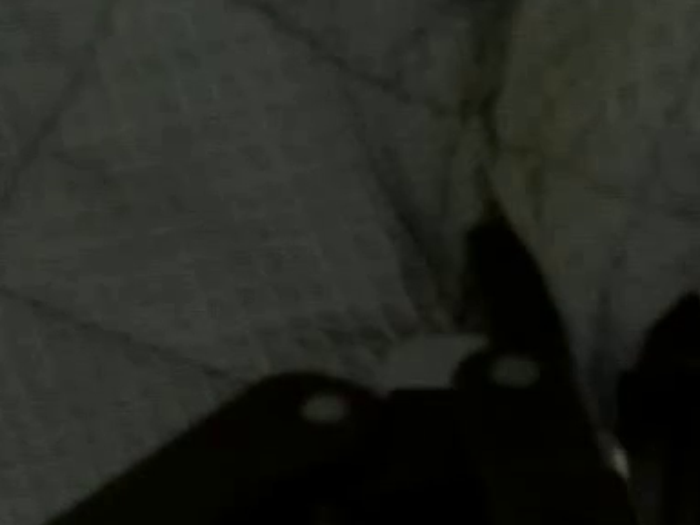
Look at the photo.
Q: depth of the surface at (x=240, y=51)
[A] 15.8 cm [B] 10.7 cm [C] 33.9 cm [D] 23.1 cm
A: [A] 15.8 cm
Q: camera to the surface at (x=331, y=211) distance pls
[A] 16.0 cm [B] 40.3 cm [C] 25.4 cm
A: [A] 16.0 cm
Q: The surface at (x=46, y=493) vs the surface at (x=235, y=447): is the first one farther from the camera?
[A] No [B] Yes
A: [B] Yes
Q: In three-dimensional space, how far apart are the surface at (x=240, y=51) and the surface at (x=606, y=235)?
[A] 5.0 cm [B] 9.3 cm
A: [A] 5.0 cm
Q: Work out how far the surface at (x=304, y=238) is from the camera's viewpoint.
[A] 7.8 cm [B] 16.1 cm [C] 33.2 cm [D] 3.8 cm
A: [B] 16.1 cm
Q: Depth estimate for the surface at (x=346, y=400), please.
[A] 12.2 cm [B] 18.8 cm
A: [A] 12.2 cm
